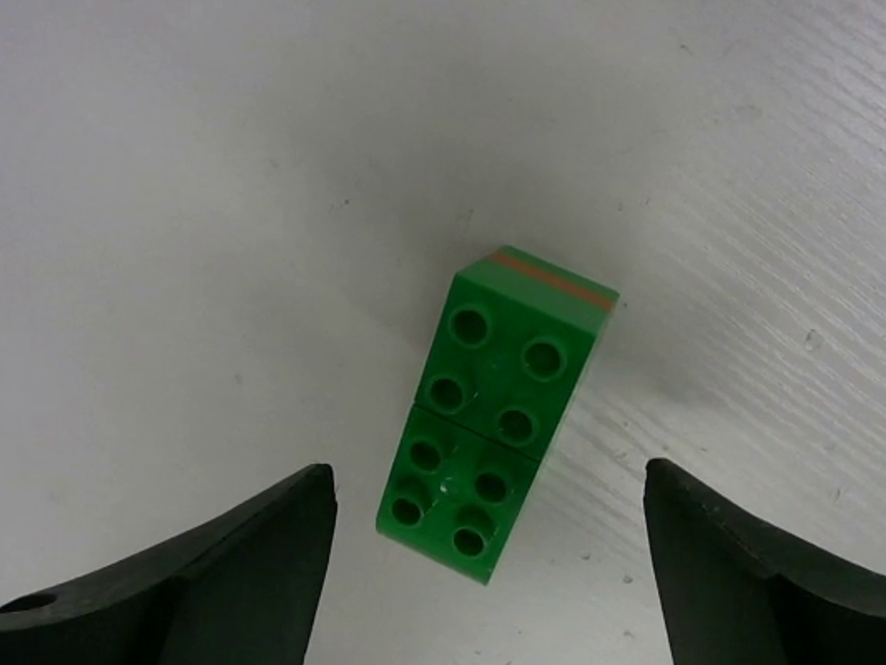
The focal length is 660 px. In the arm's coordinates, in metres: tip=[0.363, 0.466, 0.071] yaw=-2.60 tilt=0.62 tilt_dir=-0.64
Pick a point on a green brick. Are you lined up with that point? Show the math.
Green brick: at (459, 487)
Going straight down, the gripper lands at: (489, 473)
Offset right in the image ~ -0.006 m
Offset up in the image ~ -0.002 m
Image right, in the arm's axes = (cos(yaw), sin(yaw)) = (cos(-2.60), sin(-2.60)) = (-0.857, -0.516)
Image up, in the arm's axes = (-sin(yaw), cos(yaw)) = (0.516, -0.857)
Move = offset right * image right + offset up * image up = -0.006 * (-0.857, -0.516) + (-0.002) * (0.516, -0.857) = (0.004, 0.005) m
New position = tip + move = (0.363, 0.466) + (0.004, 0.005) = (0.367, 0.471) m
Length of the move = sqrt(0.004**2 + 0.005**2) = 0.006 m
Lined up (within 0.02 m)? 0.006 < 0.02, so yes
